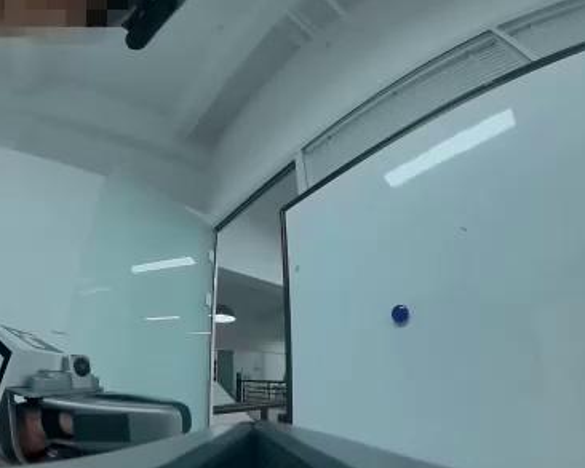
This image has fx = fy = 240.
1. Distance from camera to the point at column 465, row 237: does it exceed 20 cm? Answer yes or no.
yes
2. Figure out whether the point at column 406, row 184 or the point at column 117, row 384 is nearer the camera. Use a full sentence.
Looking at the point at column 117, row 384 and the point at column 406, row 184, what sits nearer the lens is the point at column 406, row 184.
3. am i right that the point at column 114, row 347 is further from camera than the point at column 197, row 205
Answer yes or no.
no
4. Range to the point at column 58, row 328? Use a full sentence.
The point at column 58, row 328 appears at a camera distance of 91.9 cm.
5. How long would a straight line from the point at column 465, row 237 to the point at column 58, row 328 be? Use a full sentence.
Between the point at column 465, row 237 and the point at column 58, row 328, the distance is 178.2 cm.
